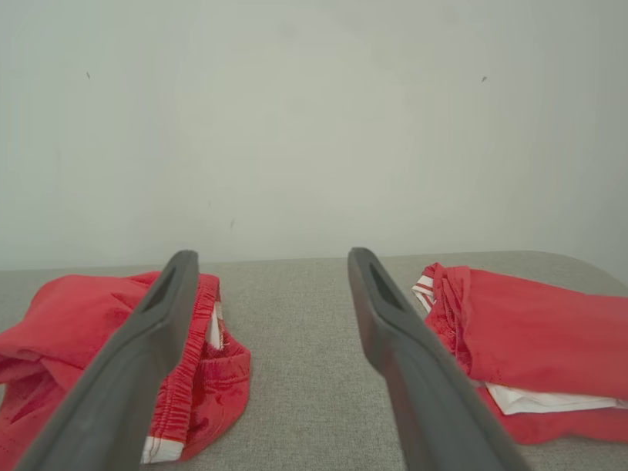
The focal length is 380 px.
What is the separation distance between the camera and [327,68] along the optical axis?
54.2 centimetres

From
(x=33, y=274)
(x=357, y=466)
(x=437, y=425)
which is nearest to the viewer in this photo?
(x=437, y=425)

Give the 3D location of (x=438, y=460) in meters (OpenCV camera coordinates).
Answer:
(0.020, 0.036, 0.060)

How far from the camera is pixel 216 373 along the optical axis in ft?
0.829

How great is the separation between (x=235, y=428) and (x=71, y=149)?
0.540 m

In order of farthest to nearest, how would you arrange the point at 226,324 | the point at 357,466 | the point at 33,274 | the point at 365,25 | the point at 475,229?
the point at 475,229 > the point at 365,25 > the point at 33,274 > the point at 226,324 > the point at 357,466

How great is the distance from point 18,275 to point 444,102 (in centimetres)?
62.9

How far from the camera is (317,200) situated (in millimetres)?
604

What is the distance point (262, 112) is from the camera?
55.9 cm

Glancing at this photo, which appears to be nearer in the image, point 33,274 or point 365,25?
point 33,274

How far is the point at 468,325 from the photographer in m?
0.271

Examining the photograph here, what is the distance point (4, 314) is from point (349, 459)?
14.57 inches

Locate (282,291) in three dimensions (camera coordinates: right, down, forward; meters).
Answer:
(-0.033, 0.059, 0.391)

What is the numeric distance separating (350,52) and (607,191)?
446mm

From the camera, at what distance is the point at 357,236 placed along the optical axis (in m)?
0.626

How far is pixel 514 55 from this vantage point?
0.541 m

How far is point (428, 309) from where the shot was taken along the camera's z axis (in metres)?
0.352

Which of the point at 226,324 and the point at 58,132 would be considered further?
the point at 58,132

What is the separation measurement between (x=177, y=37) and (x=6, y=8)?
0.253 meters

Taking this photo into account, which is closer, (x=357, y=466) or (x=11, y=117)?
(x=357, y=466)

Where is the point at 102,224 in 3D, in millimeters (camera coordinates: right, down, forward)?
(-357, -19, 615)

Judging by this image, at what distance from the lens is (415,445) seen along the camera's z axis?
0.068 metres

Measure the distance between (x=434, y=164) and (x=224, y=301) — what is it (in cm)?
38.6
